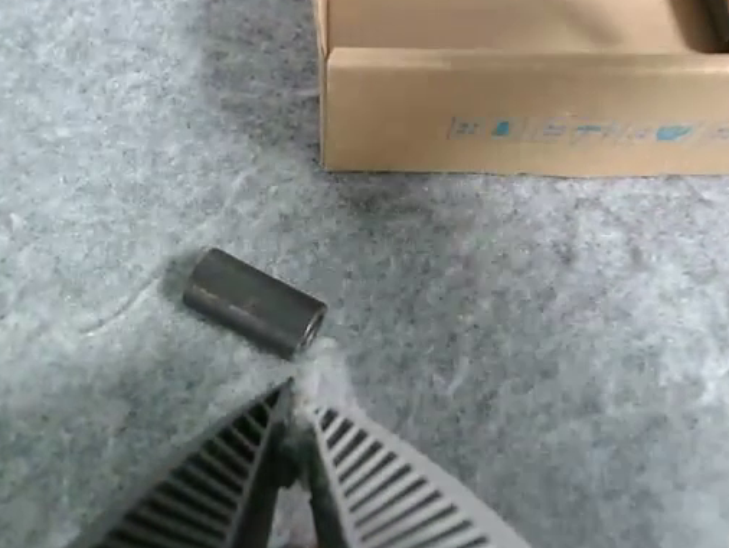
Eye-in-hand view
**Which is the more faraway one, the loose sleeve at pixel (257, 303) or point (151, 68)?**
point (151, 68)

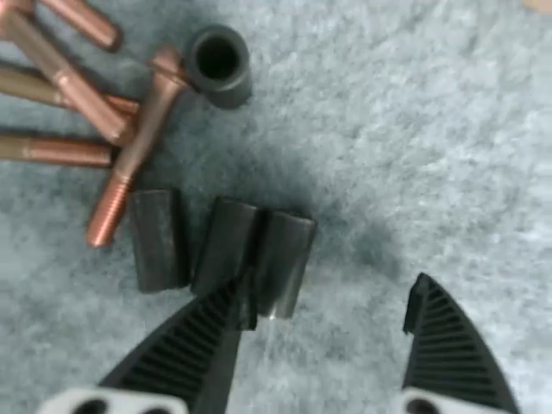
**Which is the more faraway one, the upright sleeve at pixel (228, 86) or point (431, 153)?**
point (431, 153)

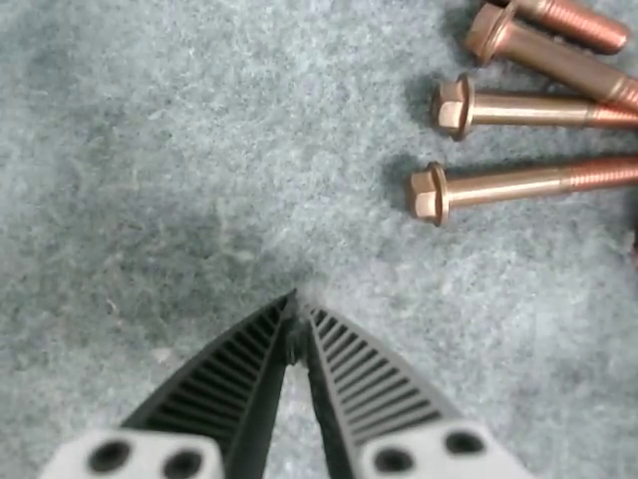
**Which is the more faraway one, the bolt heads at pixel (431, 193) or point (1, 51)?**
point (1, 51)

